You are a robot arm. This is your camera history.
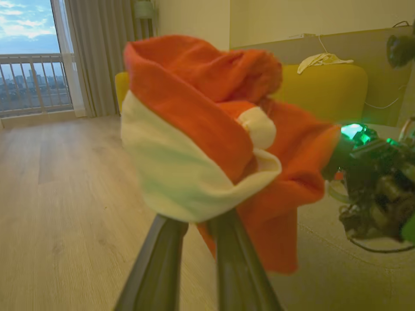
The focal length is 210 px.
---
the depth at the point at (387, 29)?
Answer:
About 1.17 meters.
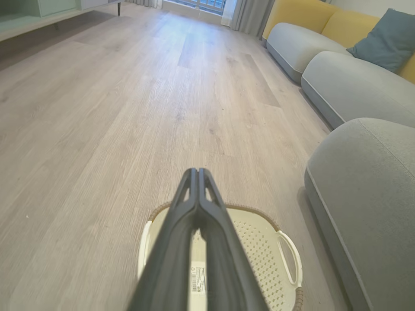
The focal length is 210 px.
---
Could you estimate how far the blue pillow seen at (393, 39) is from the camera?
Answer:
1.45 meters or so.
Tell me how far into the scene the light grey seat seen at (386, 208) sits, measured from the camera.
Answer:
Around 0.44 meters.
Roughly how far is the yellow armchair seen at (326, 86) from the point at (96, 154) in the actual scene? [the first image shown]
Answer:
Around 1.77 meters, point to point.
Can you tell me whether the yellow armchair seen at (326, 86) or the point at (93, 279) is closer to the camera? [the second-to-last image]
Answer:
Pretty sure it's the point at (93, 279).
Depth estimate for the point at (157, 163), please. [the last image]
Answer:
It's 0.74 meters away.
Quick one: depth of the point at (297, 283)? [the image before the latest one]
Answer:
It's about 0.42 meters away.
